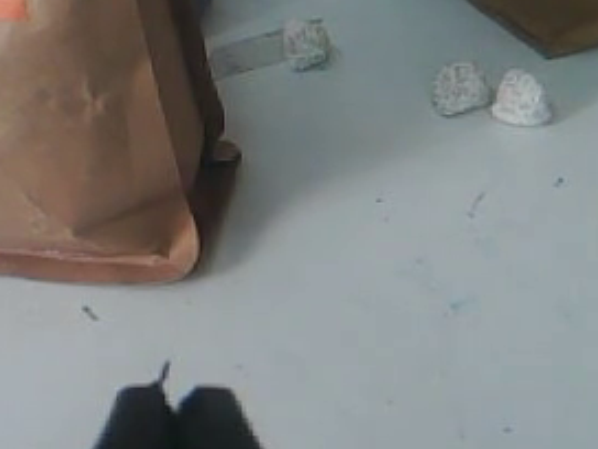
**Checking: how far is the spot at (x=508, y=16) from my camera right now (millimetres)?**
391 millimetres

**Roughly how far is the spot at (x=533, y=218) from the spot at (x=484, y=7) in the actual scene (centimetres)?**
11 centimetres

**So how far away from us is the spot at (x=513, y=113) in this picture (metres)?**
0.36 metres

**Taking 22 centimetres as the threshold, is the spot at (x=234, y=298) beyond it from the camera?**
Yes

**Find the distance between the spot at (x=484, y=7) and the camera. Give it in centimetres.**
41 centimetres

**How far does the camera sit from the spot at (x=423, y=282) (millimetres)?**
316 millimetres

